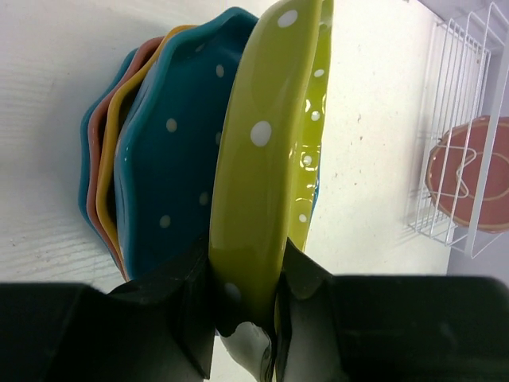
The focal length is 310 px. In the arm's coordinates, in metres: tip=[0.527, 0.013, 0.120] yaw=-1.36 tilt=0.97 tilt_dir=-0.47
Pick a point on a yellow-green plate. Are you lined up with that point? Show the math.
Yellow-green plate: at (262, 175)
Spot straight below the gripper: (148, 197)
Gap right in the picture ≈ -0.031 m, after correcting for the viewing angle (in raw pixels, the point is right of the landing spot)
Gap up in the picture ≈ 0.033 m
Picture right, in the arm's axes = (cos(yaw), sin(yaw)) = (cos(-1.36), sin(-1.36)) = (0.209, -0.978)
Picture up, in the arm's axes = (-sin(yaw), cos(yaw)) = (0.978, 0.209)
Move = gap right × picture right + gap up × picture up = -0.031 × (0.209, -0.978) + 0.033 × (0.978, 0.209) = (0.026, 0.037) m
Goal = tip + move = (0.527, 0.013) + (0.026, 0.037) = (0.553, 0.050) m
Length of the move = √(0.026² + 0.037²) = 0.045 m
Lined up (within 0.02 m)? 0.045 ≥ 0.02, so no
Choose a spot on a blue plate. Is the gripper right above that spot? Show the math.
Blue plate: at (169, 143)
Spot straight below the gripper: (148, 197)
Gap right in the picture ≈ -0.027 m, after correcting for the viewing angle (in raw pixels, the point is right of the landing spot)
Gap up in the picture ≈ 0.042 m
Picture right, in the arm's axes = (cos(yaw), sin(yaw)) = (cos(-1.36), sin(-1.36)) = (0.209, -0.978)
Picture up, in the arm's axes = (-sin(yaw), cos(yaw)) = (0.978, 0.209)
Move = gap right × picture right + gap up × picture up = -0.027 × (0.209, -0.978) + 0.042 × (0.978, 0.209) = (0.035, 0.035) m
Goal = tip + move = (0.527, 0.013) + (0.035, 0.035) = (0.562, 0.048) m
Length of the move = √(0.035² + 0.035²) = 0.049 m
Lined up (within 0.02 m)? 0.049 ≥ 0.02, so no
